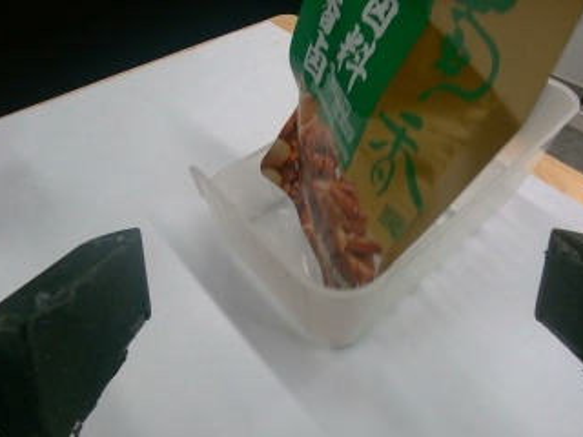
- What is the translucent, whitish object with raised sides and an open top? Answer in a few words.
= A plastic tub
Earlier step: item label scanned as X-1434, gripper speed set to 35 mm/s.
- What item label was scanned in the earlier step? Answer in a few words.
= X-1434
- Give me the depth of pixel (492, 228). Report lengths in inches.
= 11.8
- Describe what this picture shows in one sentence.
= A green and gold food packet with Chinese writing stands in a translucent plastic tub on a white surface, with two dark gripper fingers at the sides of the view.
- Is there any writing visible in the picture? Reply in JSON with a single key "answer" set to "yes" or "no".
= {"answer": "yes"}
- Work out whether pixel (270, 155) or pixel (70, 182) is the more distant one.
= pixel (70, 182)
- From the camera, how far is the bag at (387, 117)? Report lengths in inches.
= 6.4
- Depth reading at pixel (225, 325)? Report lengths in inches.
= 10.2
